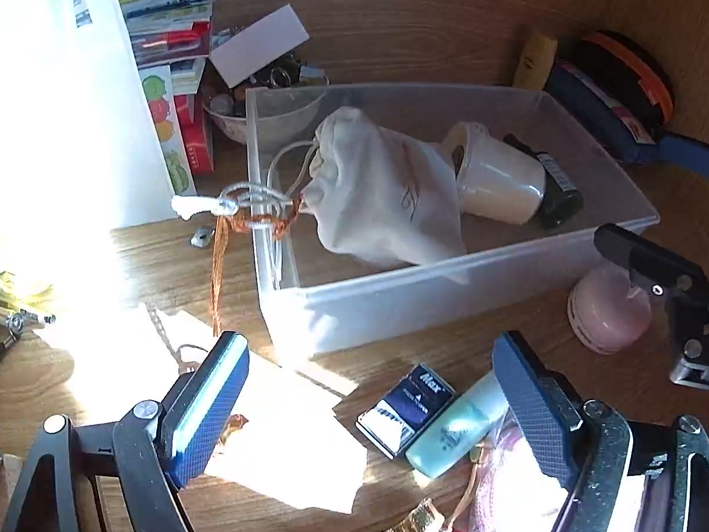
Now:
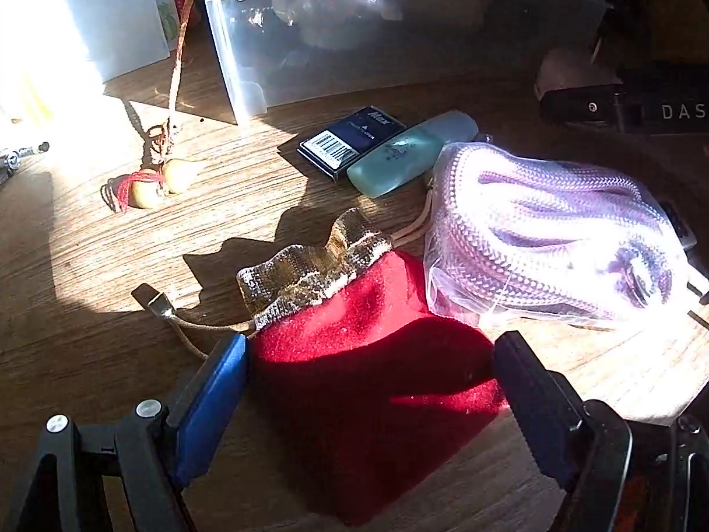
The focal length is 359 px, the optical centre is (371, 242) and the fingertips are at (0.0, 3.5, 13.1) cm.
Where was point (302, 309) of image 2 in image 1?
out of view
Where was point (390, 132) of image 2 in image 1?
[442, 402]
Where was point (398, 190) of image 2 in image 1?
[449, 469]
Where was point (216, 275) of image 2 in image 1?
out of view
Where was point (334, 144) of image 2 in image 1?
[391, 420]
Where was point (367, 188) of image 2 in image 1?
[424, 472]
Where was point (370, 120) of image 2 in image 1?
[423, 386]
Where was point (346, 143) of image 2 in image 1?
[402, 419]
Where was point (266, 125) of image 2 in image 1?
[315, 374]
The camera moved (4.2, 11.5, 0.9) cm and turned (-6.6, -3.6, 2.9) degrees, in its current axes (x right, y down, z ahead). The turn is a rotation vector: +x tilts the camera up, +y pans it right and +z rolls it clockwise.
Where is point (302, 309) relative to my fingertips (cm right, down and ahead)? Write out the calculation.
Match in image 1: out of view, so can't triangulate
Depth by eye ~ 11.1 cm
Right of the camera = (x - centre x) * depth / focal length = (302 - 371) * 11.1 / 359 = -2.1 cm
Down from the camera = (y - centre y) * depth / focal length = (309 - 242) * 11.1 / 359 = 2.1 cm
Offset = (right, down, depth) - fingertips = (-2.1, 2.1, 11.1) - (0.0, 3.5, 13.1) = (-2.1, -1.4, -2.0) cm
Is that point where the fingertips would close? no
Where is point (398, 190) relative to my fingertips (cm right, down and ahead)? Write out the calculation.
Match in image 1: (449, 469)
Lens distortion: too large to triangulate
Depth by eye ~ 15.9 cm
Right of the camera = (x - centre x) * depth / focal length = (398 - 371) * 15.9 / 359 = 1.2 cm
Down from the camera = (y - centre y) * depth / focal length = (190 - 242) * 15.9 / 359 = -2.3 cm
Offset = (right, down, depth) - fingertips = (1.2, -2.3, 15.9) - (0.0, 3.5, 13.1) = (1.2, -5.8, 2.8) cm
Is that point where the fingertips would close? no
